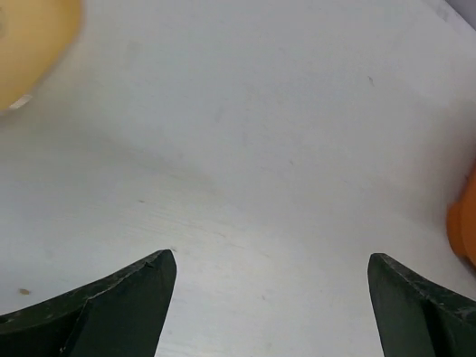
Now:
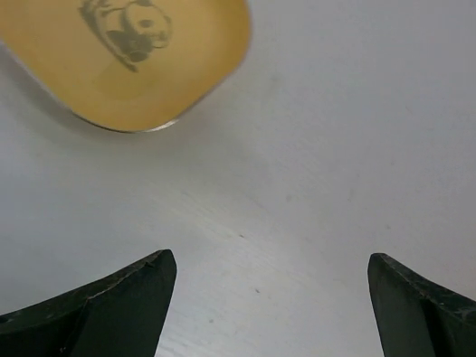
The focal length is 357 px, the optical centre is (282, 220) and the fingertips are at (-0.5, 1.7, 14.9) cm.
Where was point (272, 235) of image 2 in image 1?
[174, 194]
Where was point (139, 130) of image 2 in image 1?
out of view
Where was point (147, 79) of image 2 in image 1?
out of view
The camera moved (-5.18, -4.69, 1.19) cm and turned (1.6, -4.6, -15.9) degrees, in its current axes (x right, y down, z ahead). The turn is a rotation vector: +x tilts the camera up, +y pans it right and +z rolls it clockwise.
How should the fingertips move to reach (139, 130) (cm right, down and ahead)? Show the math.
Match in image 1: out of view, so can't triangulate
Estimated depth: about 22.3 cm
Right of the camera = (x - centre x) * depth / focal length = (139 - 282) * 22.3 / 357 = -8.9 cm
Down from the camera = (y - centre y) * depth / focal length = (130 - 220) * 22.3 / 357 = -5.6 cm
Offset = (right, down, depth) - fingertips = (-8.9, -5.6, 22.3) - (-0.5, 1.7, 14.9) = (-8.4, -7.3, 7.4) cm
Between the fingers? no
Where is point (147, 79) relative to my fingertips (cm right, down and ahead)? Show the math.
Match in image 1: out of view, so can't triangulate
Estimated depth: about 23.5 cm
Right of the camera: about -9.0 cm
Down from the camera: about -9.4 cm
Offset = (right, down, depth) - fingertips = (-9.0, -9.4, 23.5) - (-0.5, 1.7, 14.9) = (-8.5, -11.1, 8.6) cm
Between the fingers? no
